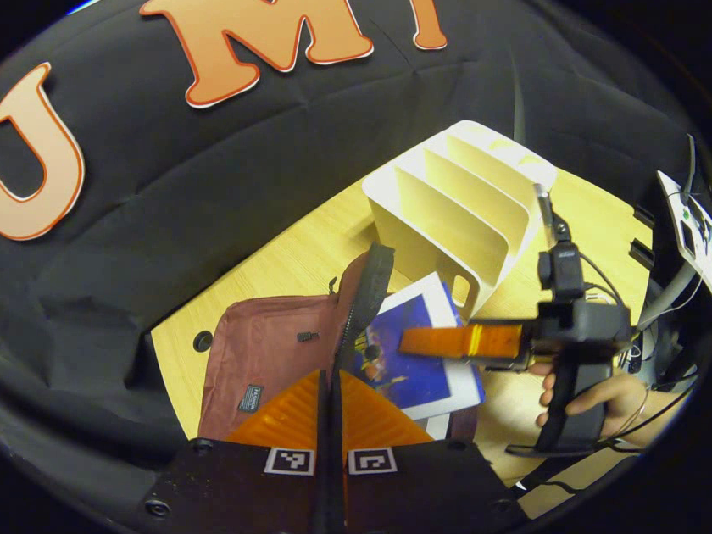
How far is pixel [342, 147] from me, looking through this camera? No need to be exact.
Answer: 562 millimeters
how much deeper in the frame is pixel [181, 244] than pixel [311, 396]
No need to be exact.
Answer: 345 millimeters
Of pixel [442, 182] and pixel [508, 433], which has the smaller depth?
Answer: Pixel [508, 433]
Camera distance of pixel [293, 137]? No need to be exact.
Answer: 458 millimeters
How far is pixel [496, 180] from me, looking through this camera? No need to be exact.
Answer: 470 millimeters
